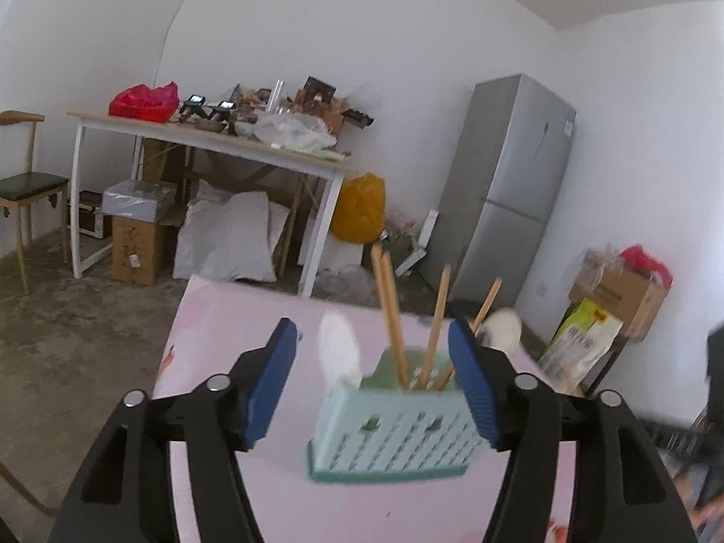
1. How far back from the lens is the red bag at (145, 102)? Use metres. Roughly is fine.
0.82
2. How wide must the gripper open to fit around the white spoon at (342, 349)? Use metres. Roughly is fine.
0.03
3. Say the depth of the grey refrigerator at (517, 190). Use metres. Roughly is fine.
1.80
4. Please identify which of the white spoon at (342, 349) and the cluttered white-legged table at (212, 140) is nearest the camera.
white spoon
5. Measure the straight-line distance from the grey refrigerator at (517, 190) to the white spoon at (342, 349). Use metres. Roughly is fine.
1.91
